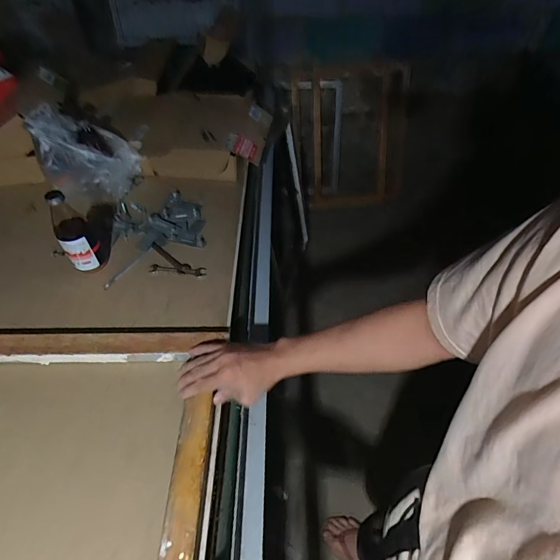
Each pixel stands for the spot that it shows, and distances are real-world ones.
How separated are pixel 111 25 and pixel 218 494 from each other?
1.587m

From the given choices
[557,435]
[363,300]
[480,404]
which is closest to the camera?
[557,435]

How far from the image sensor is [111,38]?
1.400 metres

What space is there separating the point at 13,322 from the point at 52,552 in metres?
0.369

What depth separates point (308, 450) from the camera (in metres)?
1.380

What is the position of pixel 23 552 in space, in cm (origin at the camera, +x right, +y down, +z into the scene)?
(-31.0, 32.9, 45.2)

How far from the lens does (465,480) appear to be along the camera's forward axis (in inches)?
14.42

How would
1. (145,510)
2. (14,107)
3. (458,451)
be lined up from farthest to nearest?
(14,107) > (145,510) > (458,451)

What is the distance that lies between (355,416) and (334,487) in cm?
26.3

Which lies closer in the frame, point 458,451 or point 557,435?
point 557,435

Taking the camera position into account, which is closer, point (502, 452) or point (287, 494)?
point (502, 452)

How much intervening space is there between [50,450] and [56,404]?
0.062m

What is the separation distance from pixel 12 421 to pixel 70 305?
212 millimetres

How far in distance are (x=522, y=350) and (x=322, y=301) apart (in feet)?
6.027

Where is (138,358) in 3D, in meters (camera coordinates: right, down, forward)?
(-0.222, 0.123, 0.587)

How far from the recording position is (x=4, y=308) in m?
0.662

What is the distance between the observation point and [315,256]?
6.626ft

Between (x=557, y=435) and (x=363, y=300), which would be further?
(x=363, y=300)

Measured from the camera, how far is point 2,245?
76.5 cm

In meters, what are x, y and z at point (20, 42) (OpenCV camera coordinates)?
(-0.934, -0.853, 1.345)

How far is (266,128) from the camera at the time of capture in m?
0.977

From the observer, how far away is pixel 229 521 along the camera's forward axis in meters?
0.505

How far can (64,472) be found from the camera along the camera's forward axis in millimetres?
500
